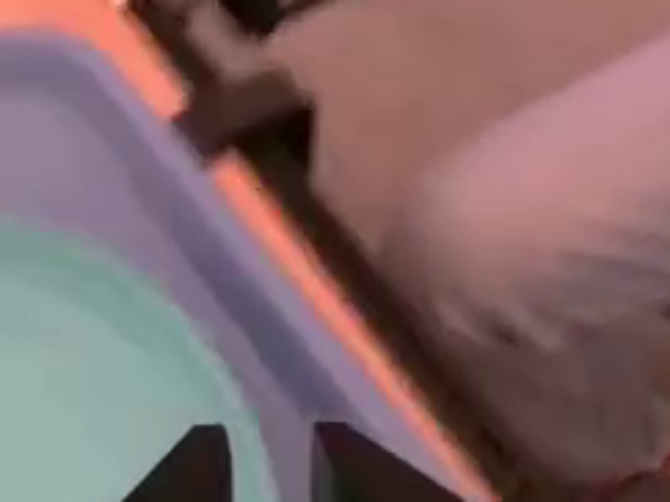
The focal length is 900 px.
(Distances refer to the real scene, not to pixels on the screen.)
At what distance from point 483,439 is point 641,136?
1.181ft

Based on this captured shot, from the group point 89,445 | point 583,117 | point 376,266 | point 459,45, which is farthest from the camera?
point 459,45

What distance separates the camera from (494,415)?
310 millimetres

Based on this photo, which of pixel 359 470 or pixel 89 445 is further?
pixel 89 445

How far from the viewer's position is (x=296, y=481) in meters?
0.29

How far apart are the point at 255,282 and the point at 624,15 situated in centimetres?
138.8

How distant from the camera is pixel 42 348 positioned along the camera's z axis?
1.002 feet

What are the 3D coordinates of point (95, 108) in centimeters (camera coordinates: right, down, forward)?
(-9.7, -5.7, 35.2)

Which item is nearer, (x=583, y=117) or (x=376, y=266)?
(x=376, y=266)

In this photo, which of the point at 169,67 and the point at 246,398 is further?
the point at 169,67

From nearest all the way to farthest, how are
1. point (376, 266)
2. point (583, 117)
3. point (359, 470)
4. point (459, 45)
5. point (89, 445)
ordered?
point (359, 470) < point (89, 445) < point (376, 266) < point (583, 117) < point (459, 45)

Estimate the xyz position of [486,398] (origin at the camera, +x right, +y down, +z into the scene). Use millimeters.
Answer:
(50, 51, 315)

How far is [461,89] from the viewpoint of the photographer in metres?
1.46

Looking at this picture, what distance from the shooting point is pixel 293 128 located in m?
0.36

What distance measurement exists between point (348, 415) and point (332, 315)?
48 mm

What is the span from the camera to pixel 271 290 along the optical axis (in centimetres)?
29.5

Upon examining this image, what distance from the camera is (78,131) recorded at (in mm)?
357

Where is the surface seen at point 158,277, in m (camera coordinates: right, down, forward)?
(-0.066, 0.010, 0.325)

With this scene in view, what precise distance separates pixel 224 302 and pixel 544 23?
133.1cm

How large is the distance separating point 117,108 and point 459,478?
185mm

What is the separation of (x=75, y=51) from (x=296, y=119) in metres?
0.09

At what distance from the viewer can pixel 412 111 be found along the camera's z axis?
1435 mm

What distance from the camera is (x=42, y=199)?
34.0 centimetres
